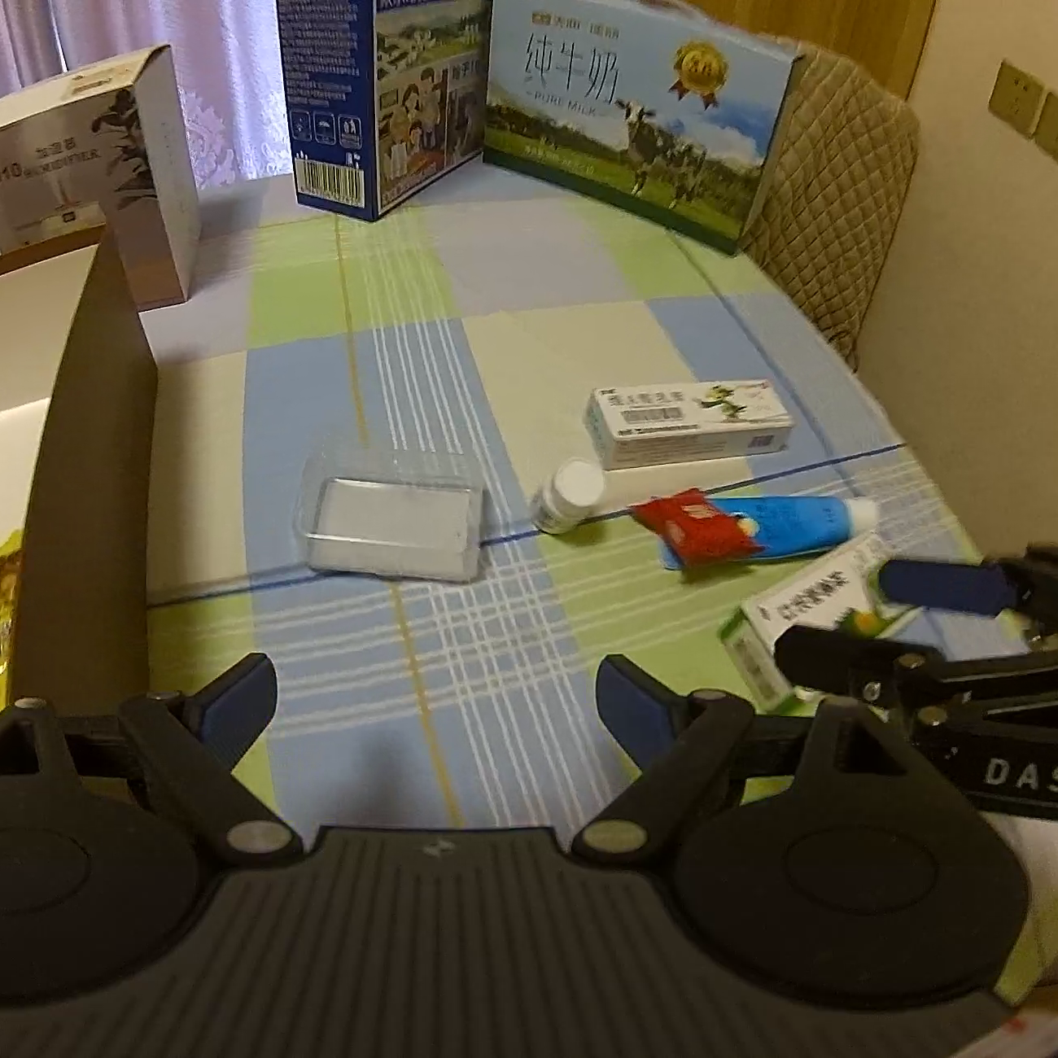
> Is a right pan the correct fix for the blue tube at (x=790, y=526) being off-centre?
Yes.
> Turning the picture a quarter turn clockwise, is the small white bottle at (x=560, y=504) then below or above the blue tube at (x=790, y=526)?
Above.
